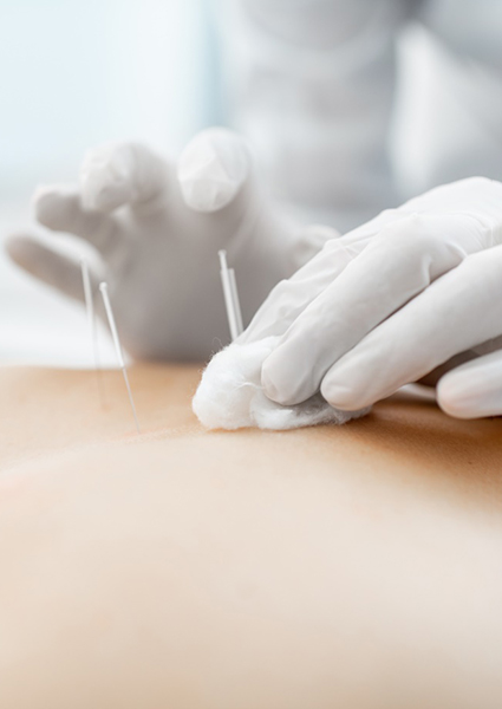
1. Do you know how wide the white latex glove near 168,240 is?
86 millimeters
2. So how long's the white cotton ball?
46 millimeters, roughly.
3. Estimate depth: the white cotton ball.
328 millimeters, roughly.
